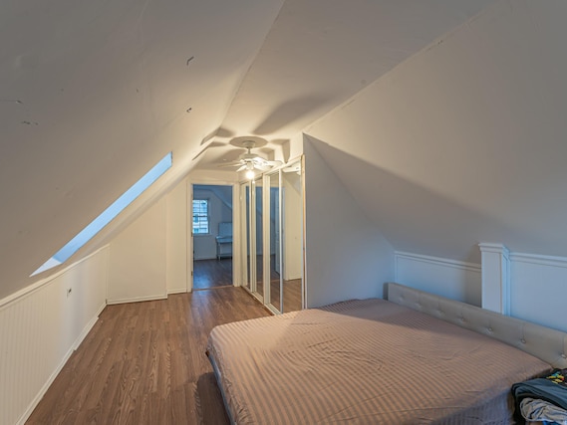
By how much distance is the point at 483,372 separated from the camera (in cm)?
174

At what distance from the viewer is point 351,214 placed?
3.13 metres

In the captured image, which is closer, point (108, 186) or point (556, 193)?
point (108, 186)

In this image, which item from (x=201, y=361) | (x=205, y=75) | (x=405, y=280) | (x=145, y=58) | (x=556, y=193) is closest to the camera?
(x=145, y=58)

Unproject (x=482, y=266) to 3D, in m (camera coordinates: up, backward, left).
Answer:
(-0.45, -2.43, -1.67)

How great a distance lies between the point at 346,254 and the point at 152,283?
3.00m

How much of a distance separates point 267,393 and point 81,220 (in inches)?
55.3

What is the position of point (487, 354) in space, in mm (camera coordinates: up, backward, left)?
(-970, -1957, -1384)

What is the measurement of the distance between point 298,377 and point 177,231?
11.5ft

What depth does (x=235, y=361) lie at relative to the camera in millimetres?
1822

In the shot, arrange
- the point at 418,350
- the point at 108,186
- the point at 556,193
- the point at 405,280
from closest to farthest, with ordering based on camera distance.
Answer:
the point at 108,186 → the point at 556,193 → the point at 418,350 → the point at 405,280

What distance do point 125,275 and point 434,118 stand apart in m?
4.31

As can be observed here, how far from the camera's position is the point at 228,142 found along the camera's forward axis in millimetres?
3091

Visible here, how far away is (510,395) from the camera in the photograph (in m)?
1.65

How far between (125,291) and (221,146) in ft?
8.79

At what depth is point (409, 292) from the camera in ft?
9.90

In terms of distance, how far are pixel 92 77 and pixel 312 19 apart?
97cm

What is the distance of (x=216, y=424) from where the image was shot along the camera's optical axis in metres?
1.77

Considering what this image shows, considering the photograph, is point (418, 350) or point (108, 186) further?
point (418, 350)

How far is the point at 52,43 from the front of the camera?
0.41m

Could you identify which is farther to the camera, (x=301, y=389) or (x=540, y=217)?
(x=540, y=217)

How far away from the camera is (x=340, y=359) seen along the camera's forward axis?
1.89 meters

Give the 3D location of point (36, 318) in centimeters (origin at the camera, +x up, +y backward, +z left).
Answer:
(-74, -187, 175)
